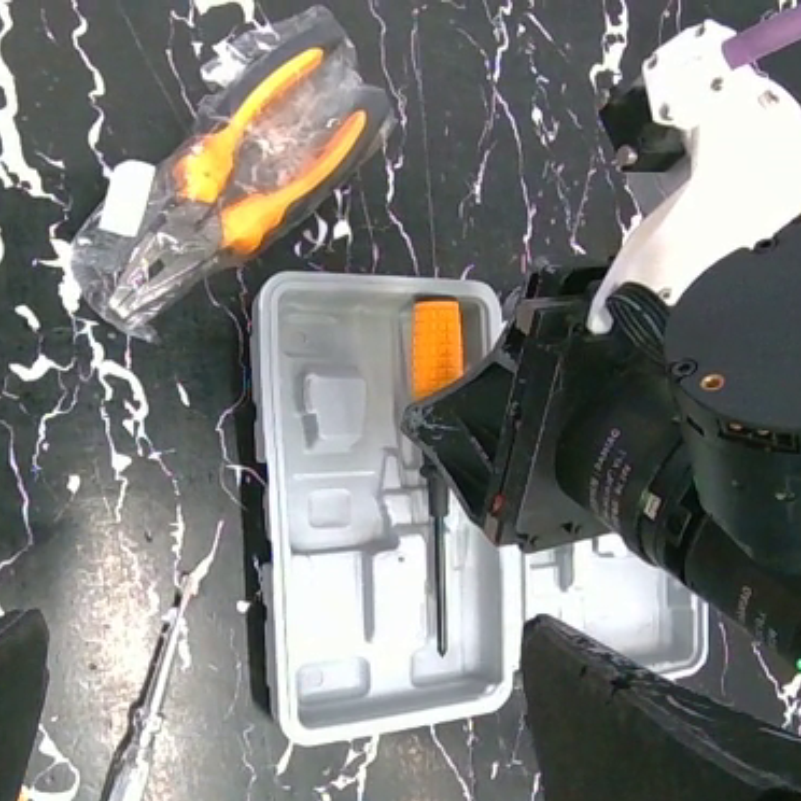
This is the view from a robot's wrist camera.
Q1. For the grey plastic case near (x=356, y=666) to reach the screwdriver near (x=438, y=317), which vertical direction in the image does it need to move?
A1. Up

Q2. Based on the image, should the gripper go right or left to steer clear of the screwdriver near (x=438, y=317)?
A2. Left

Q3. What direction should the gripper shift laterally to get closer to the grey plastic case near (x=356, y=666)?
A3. Right

